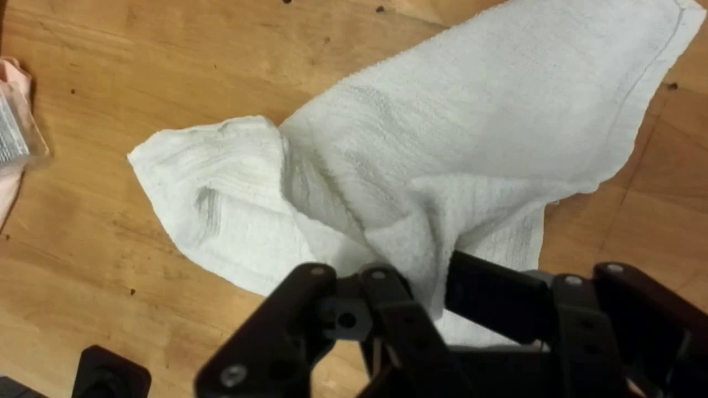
Operator: So how far away from us is the spot at pixel 278,78 in this picture? Answer in a sentence.
Robot: In camera coordinates, the spot at pixel 278,78 has a depth of 335 millimeters.
Operator: dist the spot at pixel 355,45 to the spot at pixel 73,161? Answer in a sentence.
Robot: Going straight from the spot at pixel 355,45 to the spot at pixel 73,161 covers 292 millimeters.
Operator: What's the z-distance of the spot at pixel 557,339 from the camera? Answer in a sentence.
Robot: The camera is separated from the spot at pixel 557,339 by 90 millimeters.
Operator: Let me know whether the spot at pixel 355,45 is farther from the camera than 200 millimeters. True or false?
Robot: True
Operator: What depth does the camera see the spot at pixel 604,329 at? Answer in a sentence.
Robot: In this image, the depth of the spot at pixel 604,329 is roughly 90 millimeters.
Operator: What's the depth to the spot at pixel 187,363? Answer in a sentence.
Robot: From the viewpoint of this photo, the spot at pixel 187,363 is 387 millimeters away.
Operator: Which is the closer of the two, the spot at pixel 73,161 or the spot at pixel 356,66? Answer in a sentence.
Robot: Of the spot at pixel 73,161 and the spot at pixel 356,66, the one in front from the camera's view is the spot at pixel 356,66.
